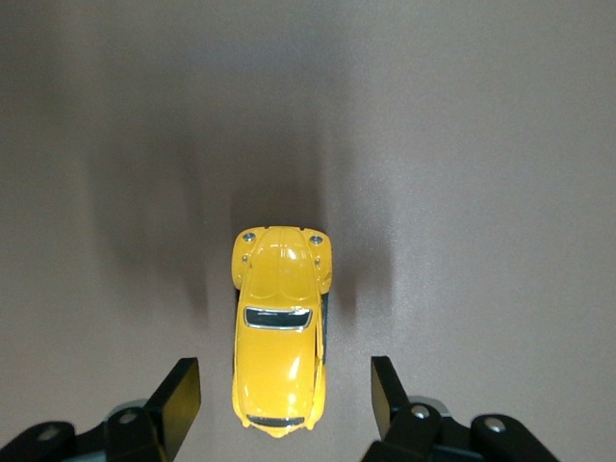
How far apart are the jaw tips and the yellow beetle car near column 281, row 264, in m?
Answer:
0.05 meters.
